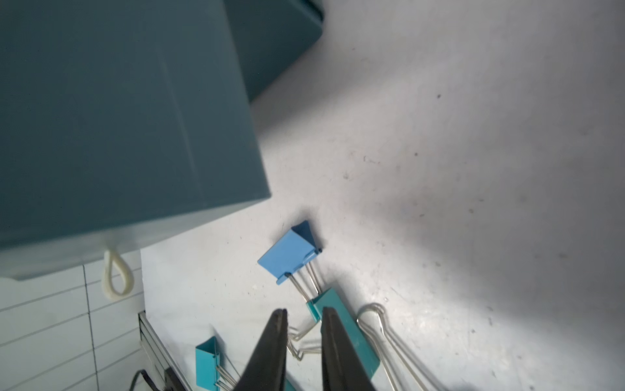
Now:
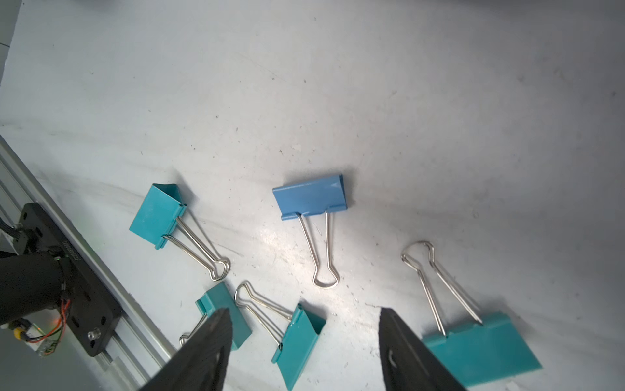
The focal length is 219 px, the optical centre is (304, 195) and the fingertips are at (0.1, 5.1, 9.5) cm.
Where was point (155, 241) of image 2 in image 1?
[212, 390]
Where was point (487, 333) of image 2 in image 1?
out of view
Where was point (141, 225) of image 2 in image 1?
[201, 380]
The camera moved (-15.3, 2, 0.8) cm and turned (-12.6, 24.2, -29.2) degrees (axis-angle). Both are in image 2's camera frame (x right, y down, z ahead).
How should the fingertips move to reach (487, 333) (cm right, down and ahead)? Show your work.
Same point in image 1: out of view, so can't triangulate
Depth ≈ 12.7 cm
Right of the camera ≈ 10.7 cm
Down from the camera ≈ 7.5 cm
From the fingertips = (right, down, depth) - fingertips = (10.7, 7.5, 12.7) - (0.1, 5.1, 9.5) = (10.6, 2.4, 3.2) cm
Would the fingertips close on that exact spot? no
